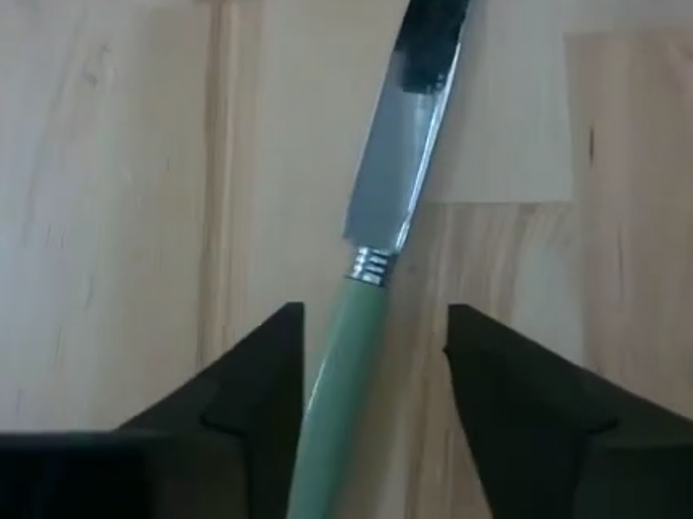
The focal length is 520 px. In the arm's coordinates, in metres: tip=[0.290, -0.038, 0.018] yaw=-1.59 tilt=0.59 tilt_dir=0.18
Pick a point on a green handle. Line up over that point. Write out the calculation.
Green handle: pixel (331, 415)
Going straight down, the gripper lands at: (383, 330)
Offset right in the picture: about -0.013 m
Offset up in the picture: about -0.021 m
Picture right, in the arm's axes = (cos(yaw), sin(yaw)) = (cos(-1.59), sin(-1.59)) = (-0.019, -1.000)
Picture up, in the arm's axes = (-sin(yaw), cos(yaw)) = (1.000, -0.019)
Move = offset right * picture right + offset up * picture up = -0.013 * (-0.019, -1.000) + (-0.021) * (1.000, -0.019) = (-0.021, 0.013) m
Goal = tip + move = (0.290, -0.038) + (-0.021, 0.013) = (0.269, -0.025) m
Distance to move = sqrt((-0.021)^2 + 0.013^2) = 0.025 m
Lined up to begin with (within 0.02 m)? 0.025 >= 0.02, so no
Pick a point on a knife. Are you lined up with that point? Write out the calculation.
Knife: pixel (424, 58)
Going straight down, the gripper lands at: (383, 330)
Offset right in the picture: about 0.014 m
Offset up in the picture: about 0.074 m
Picture right, in the arm's axes = (cos(yaw), sin(yaw)) = (cos(-1.59), sin(-1.59)) = (-0.019, -1.000)
Picture up, in the arm's axes = (-sin(yaw), cos(yaw)) = (1.000, -0.019)
Move = offset right * picture right + offset up * picture up = 0.014 * (-0.019, -1.000) + 0.074 * (1.000, -0.019) = (0.074, -0.015) m
Goal = tip + move = (0.290, -0.038) + (0.074, -0.015) = (0.364, -0.053) m
Distance to move = sqrt(0.074^2 + (-0.015)^2) = 0.076 m
Lined up (within 0.02 m)? 0.076 >= 0.02, so no
